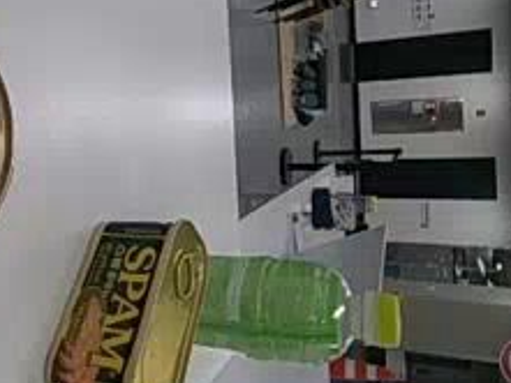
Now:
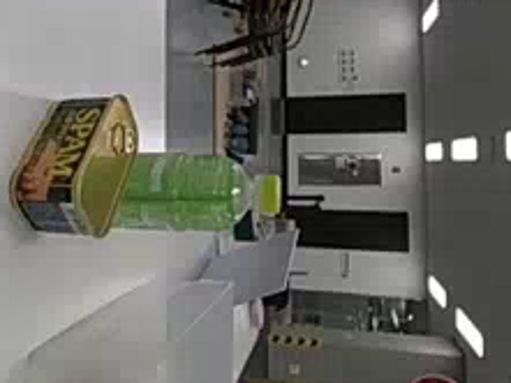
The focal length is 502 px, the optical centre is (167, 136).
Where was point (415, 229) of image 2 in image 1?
[503, 175]
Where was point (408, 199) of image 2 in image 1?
[495, 144]
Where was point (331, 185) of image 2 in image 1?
[408, 133]
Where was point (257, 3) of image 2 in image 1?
out of view
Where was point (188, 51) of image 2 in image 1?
[249, 9]
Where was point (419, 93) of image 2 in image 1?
[507, 27]
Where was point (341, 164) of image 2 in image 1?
[418, 110]
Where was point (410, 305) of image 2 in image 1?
[499, 254]
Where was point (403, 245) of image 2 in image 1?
[490, 192]
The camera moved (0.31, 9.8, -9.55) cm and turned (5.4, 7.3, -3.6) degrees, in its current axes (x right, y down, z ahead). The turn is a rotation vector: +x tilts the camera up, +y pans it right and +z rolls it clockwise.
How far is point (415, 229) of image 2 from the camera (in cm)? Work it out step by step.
Same point in image 1: (503, 175)
Lens distortion: small
Corrected for the turn = (503, 175) rotated by (-5.4, -7.3, 3.6) degrees = (417, 237)
Disparity in y = 237 - 229 = 8 px, too small to triangulate
Depth by eye ~ 738.7 cm
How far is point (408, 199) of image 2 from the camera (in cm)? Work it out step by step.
Same point in image 1: (495, 144)
Lens distortion: small
Corrected for the turn = (495, 144) rotated by (-5.4, -7.3, 3.6) degrees = (410, 207)
Disparity in y = 207 - 199 = 8 px, too small to triangulate
Depth by eye ~ 741.8 cm
